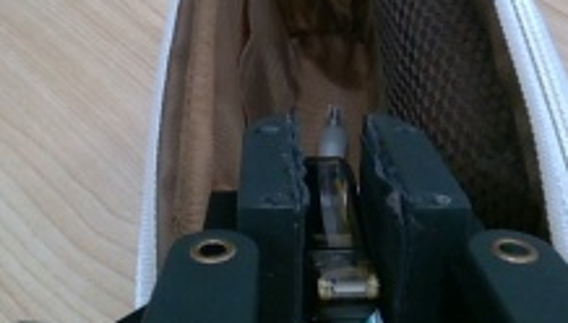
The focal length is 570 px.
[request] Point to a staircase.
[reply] There isn't a staircase in this view.
[request] Give the depth of point <449, 227> relative to the camera. Reply in plain English.
[reply] The camera is separated from point <449, 227> by 7.6 cm.
[request] Where in the image do you see the open pencil case, and how far from the camera (in cm)?
[reply] <566, 154>, 10.3 cm
